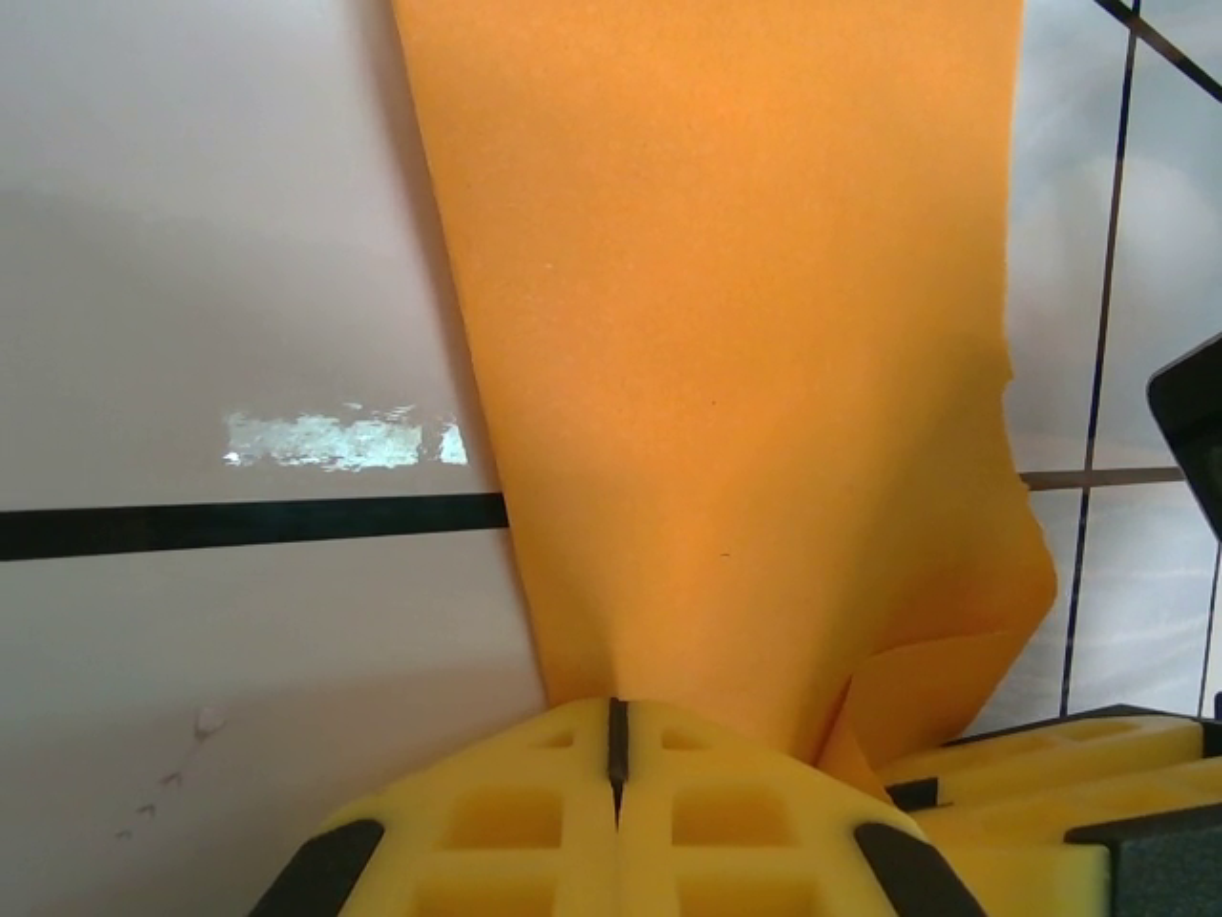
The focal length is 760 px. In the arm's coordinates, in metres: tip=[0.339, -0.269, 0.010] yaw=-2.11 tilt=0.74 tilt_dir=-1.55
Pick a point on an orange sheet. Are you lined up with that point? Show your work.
Orange sheet: pixel (722, 214)
Going straight down, the gripper lands at: (607, 731)
Error right in the picture ≈ 0.017 m
Error up in the picture ≈ 0.066 m
Picture right, in the arm's axes = (cos(yaw), sin(yaw)) = (cos(-2.11), sin(-2.11)) = (-0.513, -0.858)
Picture up, in the arm's axes = (-sin(yaw), cos(yaw)) = (0.858, -0.513)
Move = error right × picture right + error up × picture up = 0.017 × (-0.513, -0.858) + 0.066 × (0.858, -0.513) = (0.048, -0.048) m
Goal = tip + move = (0.339, -0.269) + (0.048, -0.048) = (0.387, -0.317) m
Length of the move = √(0.048² + (-0.048)²) = 0.068 m
Lined up (within 0.02 m)? 0.068 ≥ 0.02, so no
